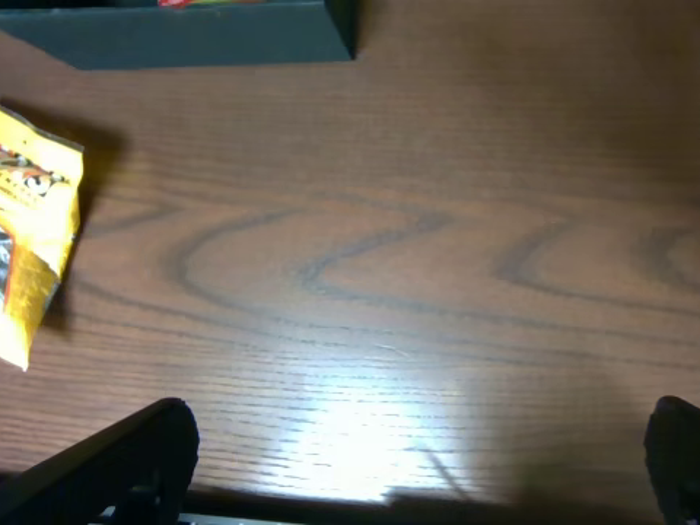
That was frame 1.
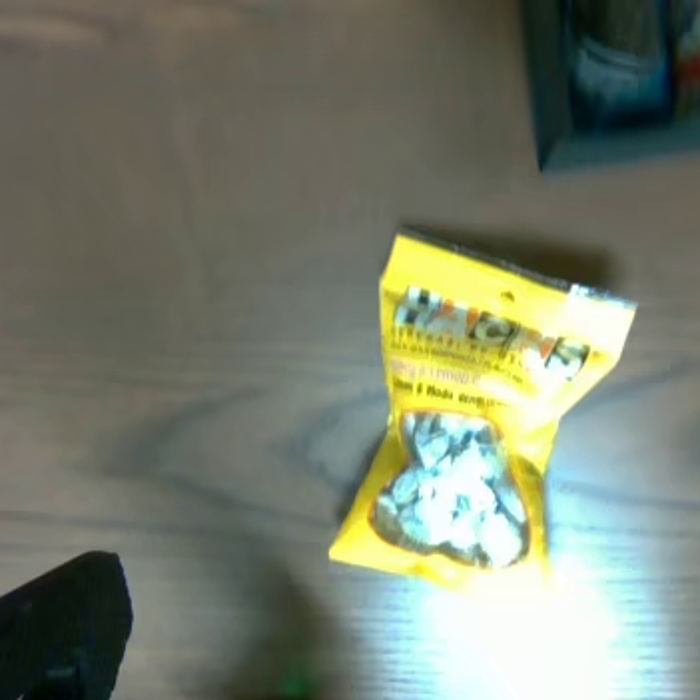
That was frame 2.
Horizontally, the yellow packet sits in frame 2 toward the right.
